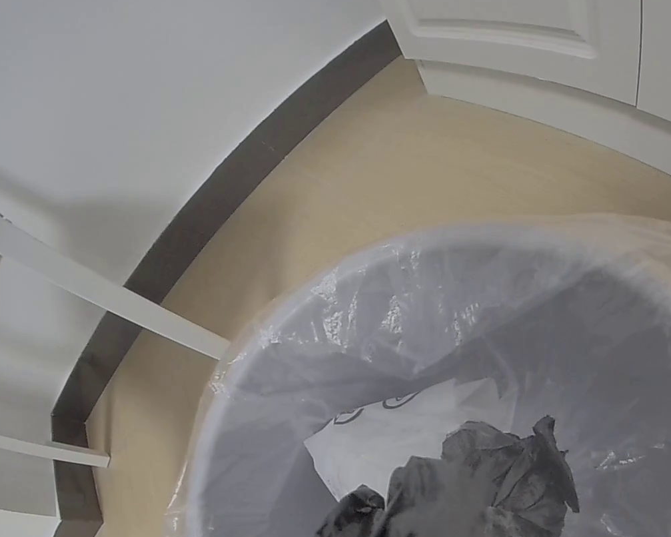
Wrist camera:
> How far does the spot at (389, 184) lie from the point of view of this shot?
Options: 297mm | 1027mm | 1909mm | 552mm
552mm
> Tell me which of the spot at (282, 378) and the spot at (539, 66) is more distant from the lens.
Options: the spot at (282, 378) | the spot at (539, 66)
the spot at (539, 66)
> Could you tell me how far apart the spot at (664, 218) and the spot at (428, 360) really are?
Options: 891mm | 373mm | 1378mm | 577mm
373mm
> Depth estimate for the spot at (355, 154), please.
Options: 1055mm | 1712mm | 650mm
650mm
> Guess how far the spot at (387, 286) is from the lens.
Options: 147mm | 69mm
147mm
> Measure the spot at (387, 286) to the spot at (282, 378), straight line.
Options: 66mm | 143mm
66mm
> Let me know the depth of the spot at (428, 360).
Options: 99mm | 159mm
159mm
